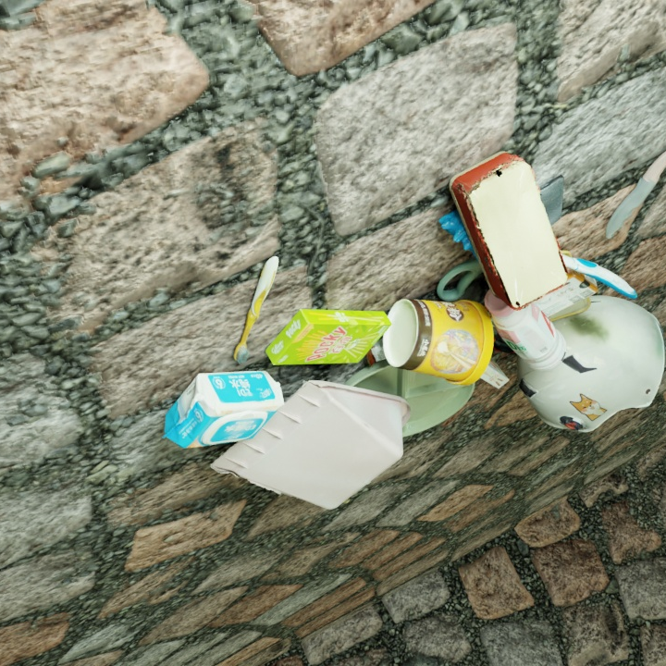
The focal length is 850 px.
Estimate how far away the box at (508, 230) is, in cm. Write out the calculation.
Opposite edges: (482, 162), (540, 298)
Real span ≈ 16.9 cm
Span in the image = √((540 − 482)² + (298 − 162)²) = 148 px
Depth = focal length × real span / span in the image = 850 × 16.9 / 148 = 97.1 cm
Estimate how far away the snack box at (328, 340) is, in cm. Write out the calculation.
Opposite edges: (275, 337), (383, 335)
Real span ≈ 14.0 cm
Span in the image = √((383 − 275)² + (337 − 335)²) = 108 px
Depth = focal length × real span / span in the image = 850 × 14.0 / 108 = 110.2 cm
